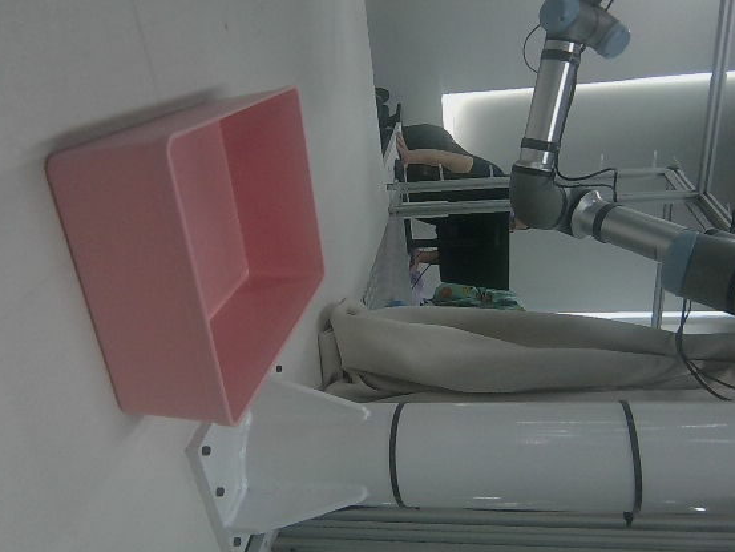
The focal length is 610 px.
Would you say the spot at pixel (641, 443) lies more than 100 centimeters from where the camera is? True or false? false
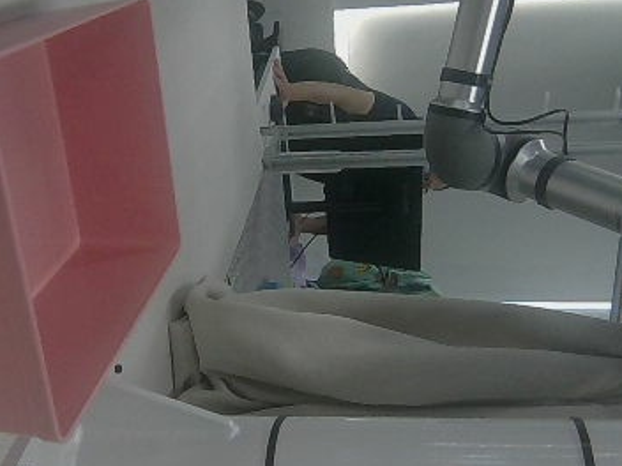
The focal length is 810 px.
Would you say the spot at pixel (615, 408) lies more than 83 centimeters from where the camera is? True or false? true
